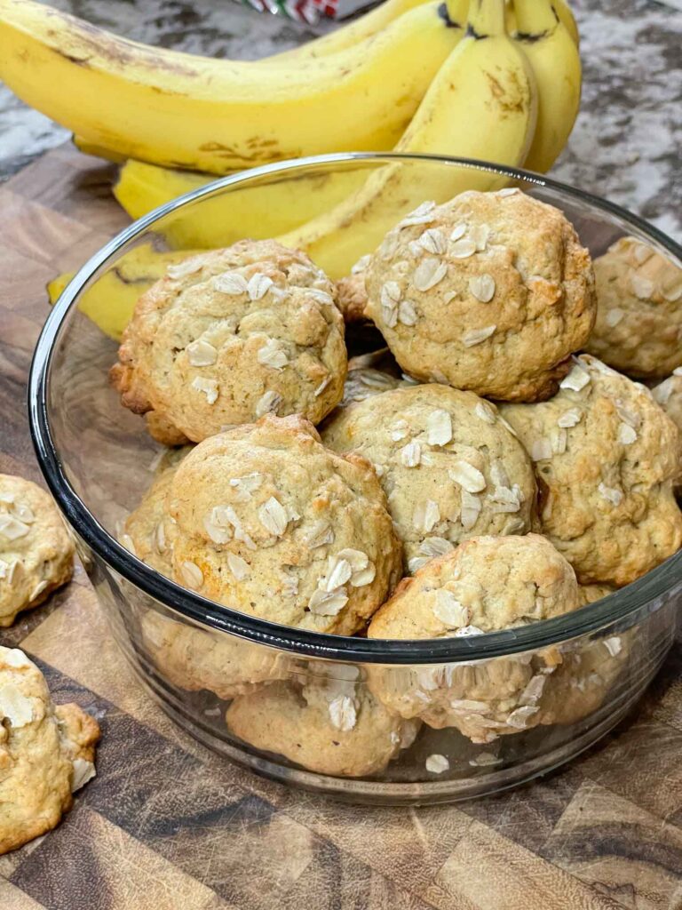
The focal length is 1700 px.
the surface at (481,570) compared to the surface at (362,208), nearer ... the surface at (481,570)
the banana at (232,203) / the cookie at (180,637) distance ... 17.1 centimeters
closer to viewer the cookie at (180,637) vs the banana at (232,203) ... the cookie
sensor-to-surface at (30,305) distance ... 62.0 centimeters
depth reading for the surface at (319,243) ... 57.7 centimeters
